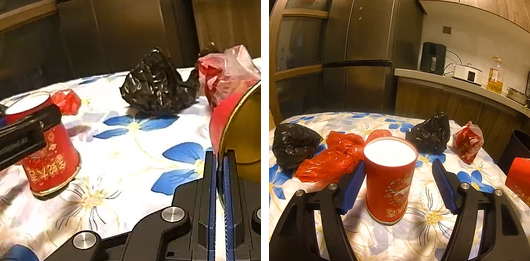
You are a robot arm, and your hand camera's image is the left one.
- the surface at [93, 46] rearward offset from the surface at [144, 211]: 97.6 cm
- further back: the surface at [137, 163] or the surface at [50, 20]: the surface at [50, 20]
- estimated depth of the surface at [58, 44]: 144.6 cm
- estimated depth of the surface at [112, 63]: 115.8 cm
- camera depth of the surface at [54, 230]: 24.0 cm
